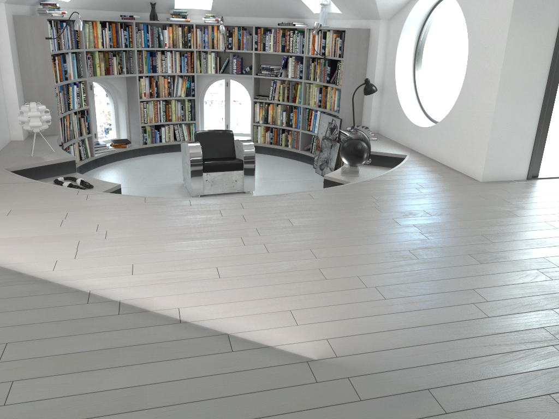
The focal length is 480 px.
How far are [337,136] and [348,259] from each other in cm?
404

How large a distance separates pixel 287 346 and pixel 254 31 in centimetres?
633

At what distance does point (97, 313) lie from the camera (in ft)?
7.66

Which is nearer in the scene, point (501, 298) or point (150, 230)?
point (501, 298)

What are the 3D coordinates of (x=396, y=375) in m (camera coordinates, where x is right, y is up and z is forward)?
(0.48, -0.74, 1.99)

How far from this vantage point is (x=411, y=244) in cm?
323

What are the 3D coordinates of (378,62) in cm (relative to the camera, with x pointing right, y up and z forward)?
(130, 174, 637)

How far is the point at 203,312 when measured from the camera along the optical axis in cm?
237

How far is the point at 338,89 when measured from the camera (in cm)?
693

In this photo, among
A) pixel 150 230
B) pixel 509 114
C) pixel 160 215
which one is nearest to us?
pixel 150 230

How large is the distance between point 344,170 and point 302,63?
9.16ft

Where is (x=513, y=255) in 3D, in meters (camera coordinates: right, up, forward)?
(1.51, -0.39, 3.12)

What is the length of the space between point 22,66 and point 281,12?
3841 mm

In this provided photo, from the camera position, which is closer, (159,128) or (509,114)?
(509,114)

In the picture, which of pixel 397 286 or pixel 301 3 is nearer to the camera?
pixel 397 286

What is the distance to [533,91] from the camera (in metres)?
4.48

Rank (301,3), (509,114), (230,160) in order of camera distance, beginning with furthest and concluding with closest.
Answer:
(301,3) → (230,160) → (509,114)

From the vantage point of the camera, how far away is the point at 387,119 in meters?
6.41

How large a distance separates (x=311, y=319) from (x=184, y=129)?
20.3 ft

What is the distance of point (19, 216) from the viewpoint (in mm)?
3441

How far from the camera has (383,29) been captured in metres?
6.24

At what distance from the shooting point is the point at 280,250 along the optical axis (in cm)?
306

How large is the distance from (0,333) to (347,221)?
7.50ft
